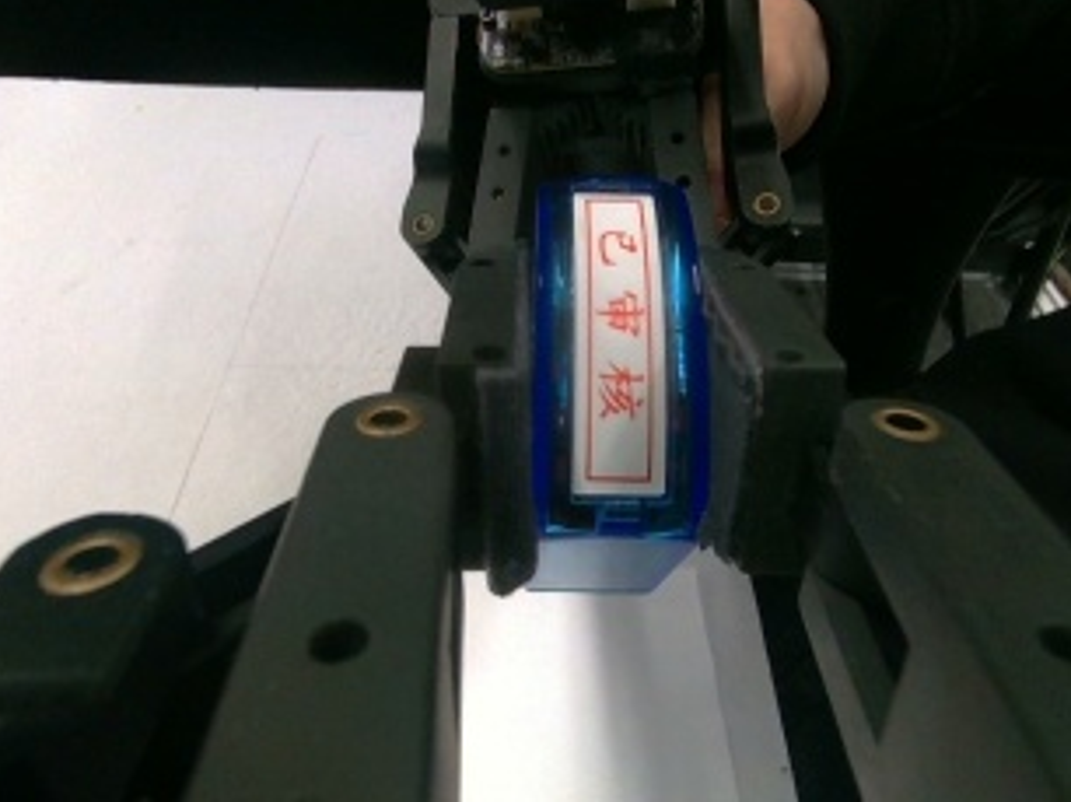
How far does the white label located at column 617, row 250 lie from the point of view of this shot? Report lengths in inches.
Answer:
Around 4.4 inches.
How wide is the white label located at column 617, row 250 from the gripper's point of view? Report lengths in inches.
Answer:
Around 0.5 inches.
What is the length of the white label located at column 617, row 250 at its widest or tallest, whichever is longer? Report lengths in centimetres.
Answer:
Around 4.6 centimetres.
